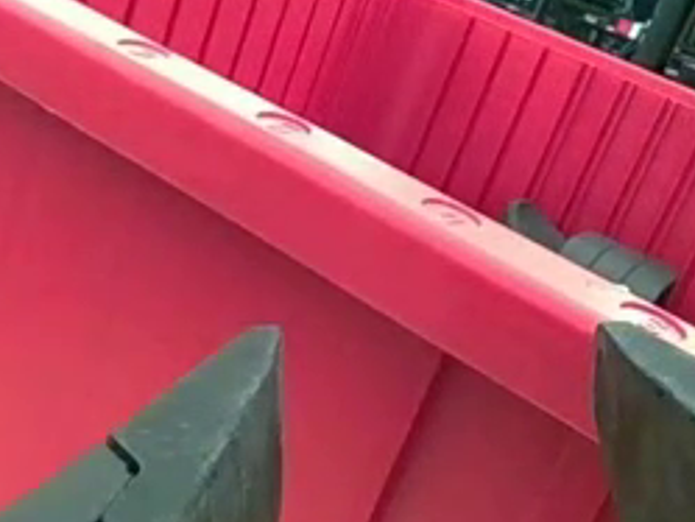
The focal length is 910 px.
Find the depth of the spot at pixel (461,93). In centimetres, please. Its depth is about 70 cm.
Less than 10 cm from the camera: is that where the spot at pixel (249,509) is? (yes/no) yes
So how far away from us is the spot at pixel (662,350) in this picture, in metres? Maybe 0.10 m.
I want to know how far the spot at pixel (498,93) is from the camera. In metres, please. Roughly 0.69 m.
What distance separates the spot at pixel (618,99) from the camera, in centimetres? Close to 66 cm.
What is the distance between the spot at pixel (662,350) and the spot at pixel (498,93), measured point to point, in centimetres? Around 62 cm.
